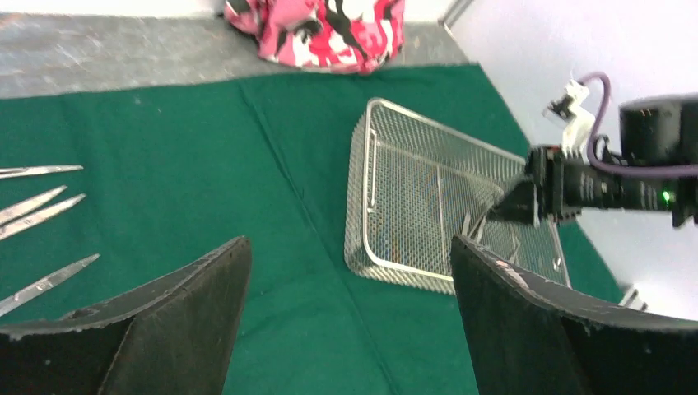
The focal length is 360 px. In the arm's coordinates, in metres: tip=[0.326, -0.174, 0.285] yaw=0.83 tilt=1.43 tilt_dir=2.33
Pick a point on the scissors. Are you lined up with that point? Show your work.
Scissors: pixel (20, 209)
Spot straight below the gripper: (240, 340)
Error right in the image: about -0.214 m
Error up in the image: about 0.099 m
Image right, in the arm's axes = (cos(yaw), sin(yaw)) = (cos(0.83), sin(0.83)) = (0.675, 0.738)
Image up, in the arm's axes = (-sin(yaw), cos(yaw)) = (-0.738, 0.675)
Move = error right * image right + error up * image up = -0.214 * (0.675, 0.738) + 0.099 * (-0.738, 0.675) = (-0.218, -0.091) m
New position = tip + move = (0.326, -0.174) + (-0.218, -0.091) = (0.108, -0.265) m
Length of the move = sqrt((-0.218)^2 + (-0.091)^2) = 0.236 m
Lined up (within 0.02 m)? 0.236 >= 0.02, so no
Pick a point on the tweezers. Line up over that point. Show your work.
Tweezers: pixel (62, 275)
Spot straight below the gripper: (240, 340)
Error right in the image: about -0.165 m
Error up in the image: about 0.044 m
Image right, in the arm's axes = (cos(yaw), sin(yaw)) = (cos(0.83), sin(0.83)) = (0.675, 0.738)
Image up, in the arm's axes = (-sin(yaw), cos(yaw)) = (-0.738, 0.675)
Move = error right * image right + error up * image up = -0.165 * (0.675, 0.738) + 0.044 * (-0.738, 0.675) = (-0.144, -0.092) m
New position = tip + move = (0.326, -0.174) + (-0.144, -0.092) = (0.182, -0.266) m
Length of the move = sqrt((-0.144)^2 + (-0.092)^2) = 0.171 m
Lined up before moving (within 0.02 m)? 0.171 >= 0.02, so no
